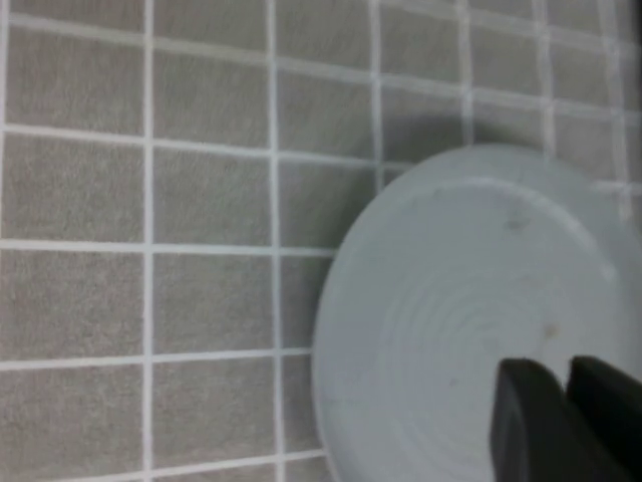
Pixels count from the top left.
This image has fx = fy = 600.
<question>Estimate the camera's range to the spot at pixel x=419, y=210.
[1] 27.9 cm
[2] 18.4 cm</question>
<answer>1</answer>
<question>The spot at pixel x=236, y=339 further away than the spot at pixel x=400, y=84?
[1] Yes
[2] No</question>
<answer>2</answer>
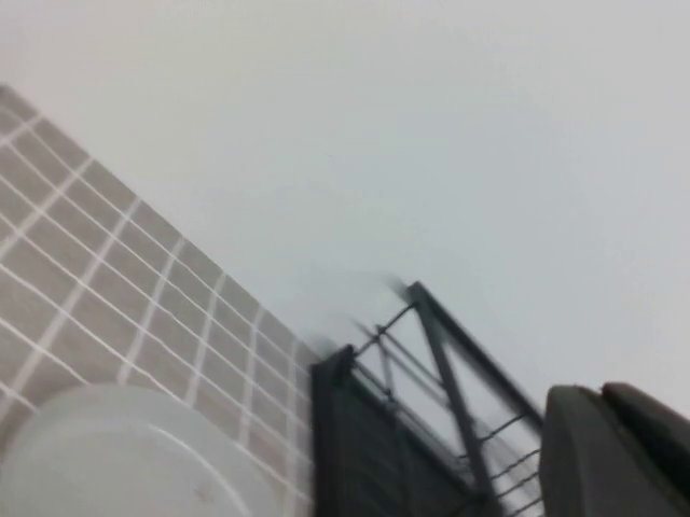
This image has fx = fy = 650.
<question>Estimate the camera's range to the spot at pixel x=487, y=40.
[1] 23.2 cm
[2] 49.8 cm</question>
<answer>2</answer>
<question>The spot at pixel x=86, y=438 further away than the spot at pixel x=512, y=148?
[1] Yes
[2] No</question>
<answer>2</answer>
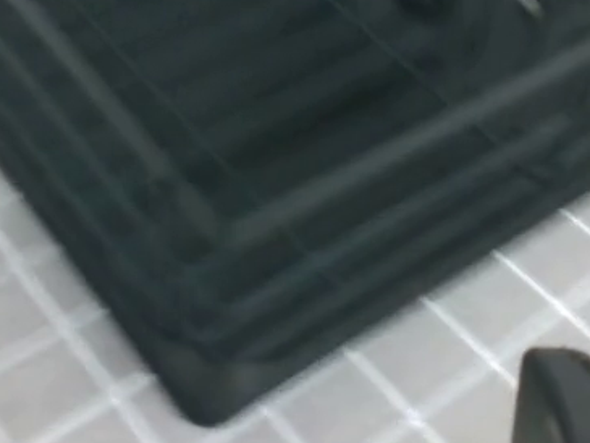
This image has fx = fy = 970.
<question>Estimate the camera's range to the spot at pixel x=505, y=52.
[1] 121.6 cm
[2] 58.0 cm</question>
<answer>2</answer>
<question>The spot at pixel x=91, y=199 further away than the spot at pixel x=403, y=10?
[1] No
[2] Yes</question>
<answer>1</answer>
